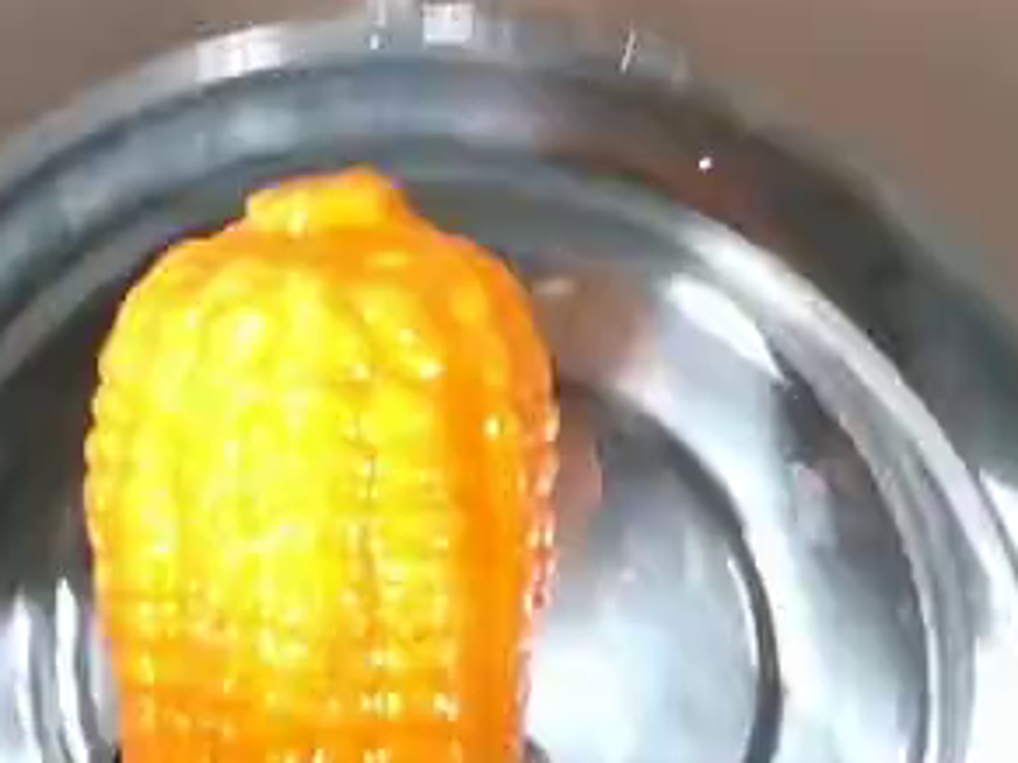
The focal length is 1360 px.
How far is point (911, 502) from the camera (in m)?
0.20
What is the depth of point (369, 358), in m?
0.10
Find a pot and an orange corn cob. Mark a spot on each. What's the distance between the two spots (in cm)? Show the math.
Pot: at (876, 659), depth ≈ 22.2 cm
Orange corn cob: at (323, 407), depth ≈ 9.9 cm
Offset in the image plane ≈ 9.6 cm
Depth offset = 22.2 - 9.9 = 12.3 cm
Total distance = √(offset in the image plane² + depth offset²) = √(9.6² + 12.3²) = 15.6 cm
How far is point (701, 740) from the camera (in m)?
0.25
